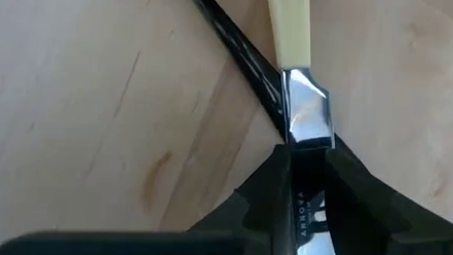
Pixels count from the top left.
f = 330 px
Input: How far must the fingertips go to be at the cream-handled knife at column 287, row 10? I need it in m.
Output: The gap is 0.049 m.
